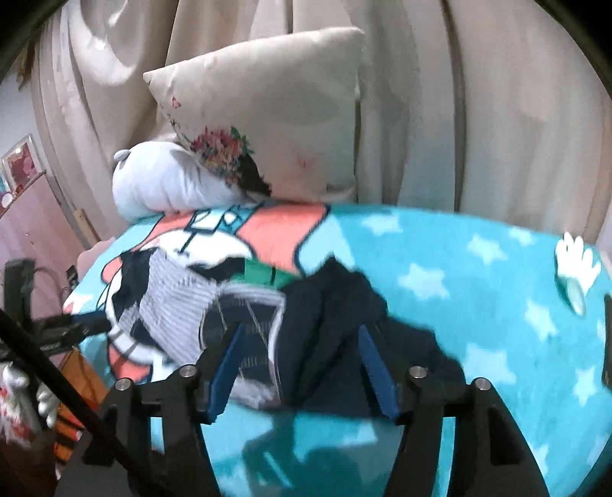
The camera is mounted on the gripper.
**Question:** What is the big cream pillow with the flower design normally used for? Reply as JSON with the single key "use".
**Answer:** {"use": "resting or supporting the head or back"}

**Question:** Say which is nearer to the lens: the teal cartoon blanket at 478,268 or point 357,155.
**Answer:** teal cartoon blanket at 478,268

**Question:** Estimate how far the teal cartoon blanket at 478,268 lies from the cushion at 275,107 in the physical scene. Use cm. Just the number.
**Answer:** 31.0

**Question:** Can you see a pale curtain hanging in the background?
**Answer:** Yes, a pale curtain hangs across the background.

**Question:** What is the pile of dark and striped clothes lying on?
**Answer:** On the blue star-patterned bedding

